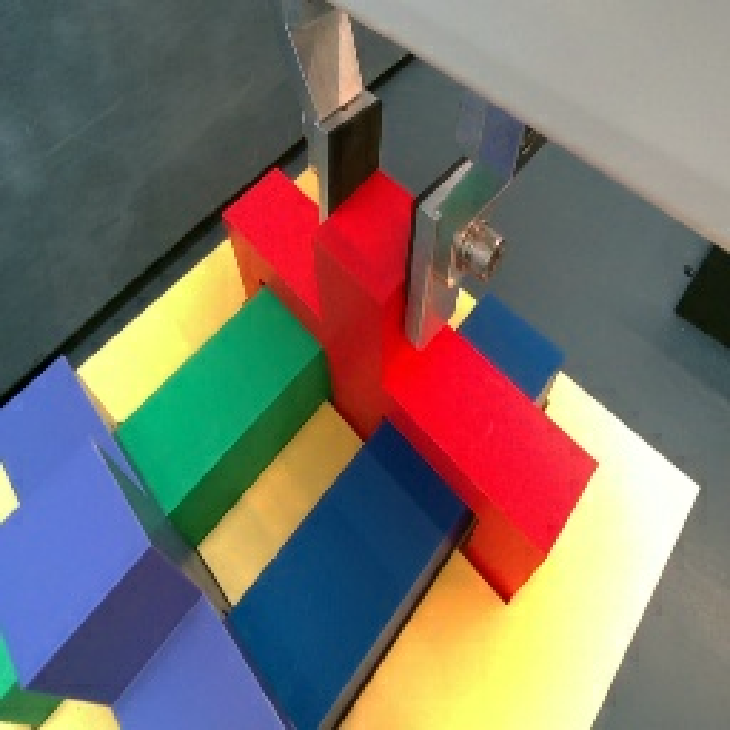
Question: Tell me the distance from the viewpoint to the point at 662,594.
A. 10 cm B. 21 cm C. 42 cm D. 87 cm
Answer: B.

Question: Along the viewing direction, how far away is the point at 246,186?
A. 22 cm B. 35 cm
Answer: B.

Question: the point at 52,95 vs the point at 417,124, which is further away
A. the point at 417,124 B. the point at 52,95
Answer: A.

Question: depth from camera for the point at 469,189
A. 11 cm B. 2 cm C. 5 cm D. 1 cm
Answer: A.

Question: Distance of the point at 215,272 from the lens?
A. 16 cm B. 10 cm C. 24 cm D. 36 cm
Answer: C.

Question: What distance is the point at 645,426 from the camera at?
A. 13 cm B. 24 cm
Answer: B.

